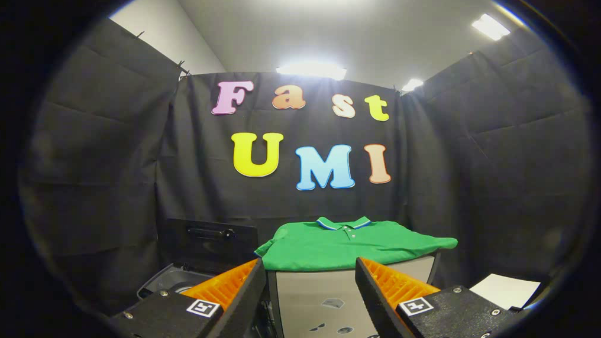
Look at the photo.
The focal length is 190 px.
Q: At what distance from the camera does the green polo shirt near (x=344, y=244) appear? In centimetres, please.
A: 40.0
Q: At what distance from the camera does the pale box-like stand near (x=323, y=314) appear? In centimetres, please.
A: 33.0
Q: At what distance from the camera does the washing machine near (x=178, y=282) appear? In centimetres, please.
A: 42.5
